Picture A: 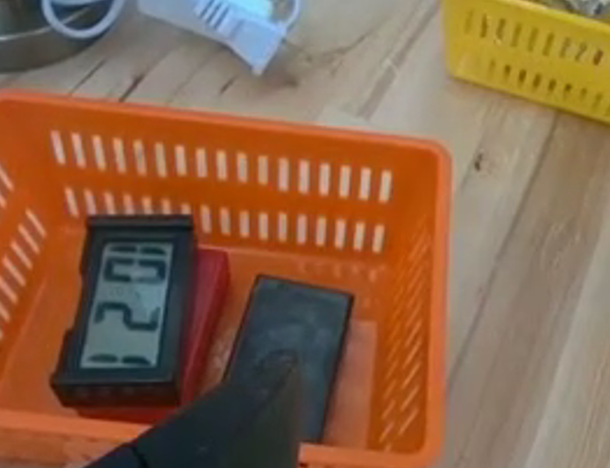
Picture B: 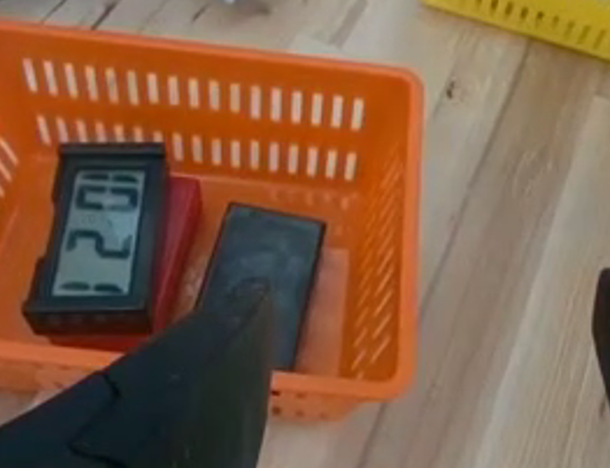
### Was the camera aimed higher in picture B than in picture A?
no

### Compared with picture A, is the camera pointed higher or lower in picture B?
lower

